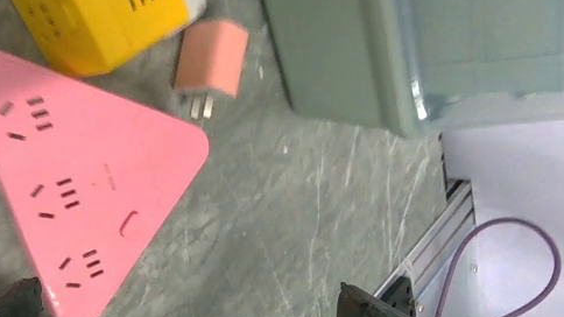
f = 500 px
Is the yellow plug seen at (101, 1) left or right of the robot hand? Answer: left
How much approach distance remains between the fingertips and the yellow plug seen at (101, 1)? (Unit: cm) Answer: approx. 14.4 centimeters
